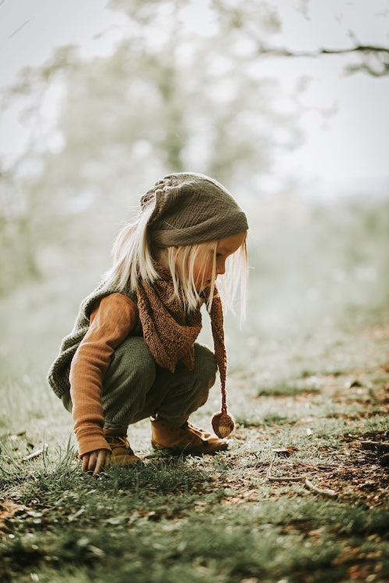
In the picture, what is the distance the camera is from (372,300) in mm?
6959

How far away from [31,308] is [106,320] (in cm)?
706

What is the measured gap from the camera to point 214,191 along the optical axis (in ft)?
7.01

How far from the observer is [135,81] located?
32.9ft

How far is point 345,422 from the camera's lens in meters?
2.70

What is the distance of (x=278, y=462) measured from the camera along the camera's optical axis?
2.11 metres

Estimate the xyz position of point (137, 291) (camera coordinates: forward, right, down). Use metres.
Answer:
(2.14, -0.22, 0.00)

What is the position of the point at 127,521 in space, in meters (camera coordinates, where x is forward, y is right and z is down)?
(1.57, -0.19, 0.66)

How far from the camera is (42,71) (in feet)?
14.7

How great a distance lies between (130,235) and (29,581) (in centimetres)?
134

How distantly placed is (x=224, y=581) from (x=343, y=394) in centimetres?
235

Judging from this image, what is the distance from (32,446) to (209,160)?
8603mm

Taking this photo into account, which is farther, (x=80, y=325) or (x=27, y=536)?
(x=80, y=325)

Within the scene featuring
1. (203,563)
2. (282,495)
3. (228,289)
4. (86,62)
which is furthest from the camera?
(86,62)

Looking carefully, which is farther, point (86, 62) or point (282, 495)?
point (86, 62)

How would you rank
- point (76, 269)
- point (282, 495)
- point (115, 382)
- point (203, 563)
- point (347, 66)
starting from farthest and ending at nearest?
point (76, 269) > point (347, 66) > point (115, 382) > point (282, 495) > point (203, 563)

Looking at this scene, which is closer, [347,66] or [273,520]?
[273,520]

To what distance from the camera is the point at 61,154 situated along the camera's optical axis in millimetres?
10477

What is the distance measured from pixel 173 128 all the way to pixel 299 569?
942cm

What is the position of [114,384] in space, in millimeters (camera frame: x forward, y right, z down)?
(2120, -310, 362)

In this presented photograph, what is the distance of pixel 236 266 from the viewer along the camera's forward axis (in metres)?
2.43

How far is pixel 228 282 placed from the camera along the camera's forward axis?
2.50 metres

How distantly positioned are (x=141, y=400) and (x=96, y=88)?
8969 mm
